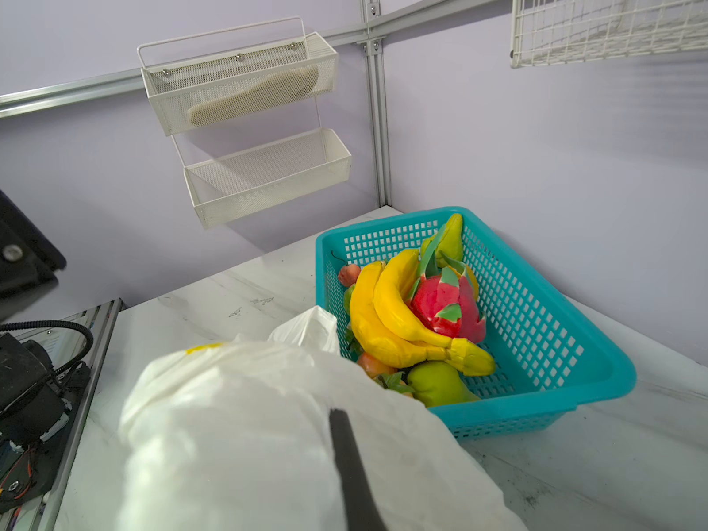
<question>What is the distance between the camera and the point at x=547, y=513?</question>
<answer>about 28.2 cm</answer>
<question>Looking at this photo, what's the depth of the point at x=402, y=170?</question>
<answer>about 77.5 cm</answer>
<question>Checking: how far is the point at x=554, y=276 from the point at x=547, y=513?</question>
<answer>about 33.1 cm</answer>
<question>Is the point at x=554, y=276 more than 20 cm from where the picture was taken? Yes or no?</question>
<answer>yes</answer>
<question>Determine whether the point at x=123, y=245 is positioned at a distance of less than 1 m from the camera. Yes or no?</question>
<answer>yes</answer>
